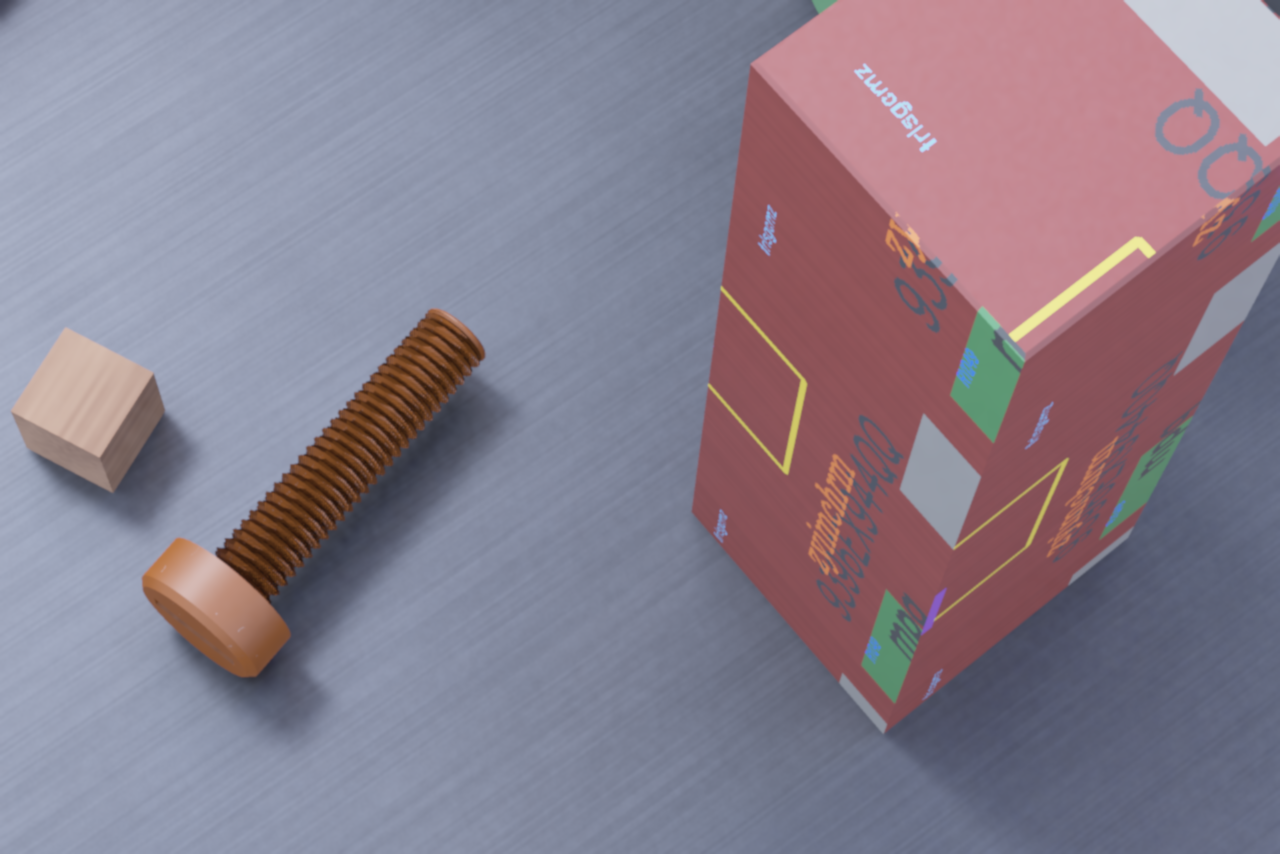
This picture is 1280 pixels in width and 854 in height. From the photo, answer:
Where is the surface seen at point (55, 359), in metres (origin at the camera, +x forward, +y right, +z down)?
(0.634, -0.120, -0.014)

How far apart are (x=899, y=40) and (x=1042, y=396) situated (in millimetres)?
59

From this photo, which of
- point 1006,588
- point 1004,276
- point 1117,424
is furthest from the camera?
point 1006,588

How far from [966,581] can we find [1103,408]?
5.5cm

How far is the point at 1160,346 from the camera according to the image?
50.7cm

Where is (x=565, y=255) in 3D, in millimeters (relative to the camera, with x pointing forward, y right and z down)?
(669, -16, -37)

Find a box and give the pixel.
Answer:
(975, 307)

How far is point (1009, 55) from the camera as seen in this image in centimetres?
46.3

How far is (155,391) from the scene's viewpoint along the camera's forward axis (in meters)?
0.641

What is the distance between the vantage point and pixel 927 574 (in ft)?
1.783

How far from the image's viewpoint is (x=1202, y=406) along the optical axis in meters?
0.661

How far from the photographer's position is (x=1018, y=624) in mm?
640

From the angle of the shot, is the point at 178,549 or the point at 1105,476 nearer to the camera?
the point at 1105,476

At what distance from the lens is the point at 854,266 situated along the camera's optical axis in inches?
18.85

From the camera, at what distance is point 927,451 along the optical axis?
504mm

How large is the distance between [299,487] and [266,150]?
89 mm

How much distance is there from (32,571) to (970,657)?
19.4cm

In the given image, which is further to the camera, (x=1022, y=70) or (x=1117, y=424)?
(x=1117, y=424)
